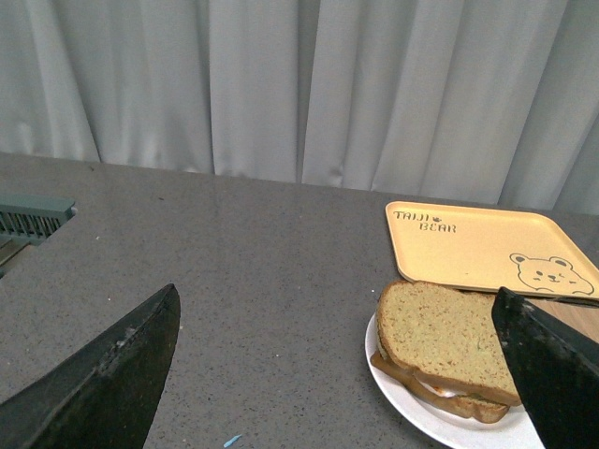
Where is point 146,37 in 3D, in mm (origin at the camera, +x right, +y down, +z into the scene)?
(-264, -332, 640)

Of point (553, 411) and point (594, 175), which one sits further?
point (594, 175)

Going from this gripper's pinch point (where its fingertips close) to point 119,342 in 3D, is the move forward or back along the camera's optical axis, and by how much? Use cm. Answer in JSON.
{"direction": "back", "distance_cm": 2.8}

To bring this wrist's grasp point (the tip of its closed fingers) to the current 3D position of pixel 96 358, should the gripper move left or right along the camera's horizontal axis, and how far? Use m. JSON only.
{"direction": "left", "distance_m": 0.048}

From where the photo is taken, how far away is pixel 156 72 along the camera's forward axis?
0.672m

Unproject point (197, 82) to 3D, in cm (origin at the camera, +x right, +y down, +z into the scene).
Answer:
(-19.0, -27.5, 69.4)

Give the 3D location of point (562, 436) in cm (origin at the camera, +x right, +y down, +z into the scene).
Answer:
(5.4, 4.3, 7.7)

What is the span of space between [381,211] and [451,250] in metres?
0.149

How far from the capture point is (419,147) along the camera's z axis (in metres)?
0.685

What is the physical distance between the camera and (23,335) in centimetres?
41.7

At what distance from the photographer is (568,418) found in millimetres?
75

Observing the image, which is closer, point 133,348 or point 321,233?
point 133,348

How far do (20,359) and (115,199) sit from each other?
13.88 inches

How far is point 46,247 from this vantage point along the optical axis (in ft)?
1.815

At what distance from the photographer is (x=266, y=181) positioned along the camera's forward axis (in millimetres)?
772

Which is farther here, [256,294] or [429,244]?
[429,244]

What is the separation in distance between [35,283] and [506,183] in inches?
32.18

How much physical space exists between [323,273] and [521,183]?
47.2 centimetres

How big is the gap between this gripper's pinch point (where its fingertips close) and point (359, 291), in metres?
0.418

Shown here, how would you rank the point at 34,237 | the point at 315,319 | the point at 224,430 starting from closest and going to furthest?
the point at 224,430
the point at 315,319
the point at 34,237

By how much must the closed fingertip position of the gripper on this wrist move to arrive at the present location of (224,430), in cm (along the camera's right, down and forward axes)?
(-7.9, 16.5, 23.6)

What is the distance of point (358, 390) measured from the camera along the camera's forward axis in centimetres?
38.1

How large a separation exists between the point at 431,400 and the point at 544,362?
1.047 ft

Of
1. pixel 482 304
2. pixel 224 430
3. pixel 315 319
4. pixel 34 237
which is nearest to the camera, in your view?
pixel 224 430

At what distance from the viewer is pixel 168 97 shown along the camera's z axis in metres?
0.701

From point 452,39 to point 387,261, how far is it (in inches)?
14.36

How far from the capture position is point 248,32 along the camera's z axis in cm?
62.0
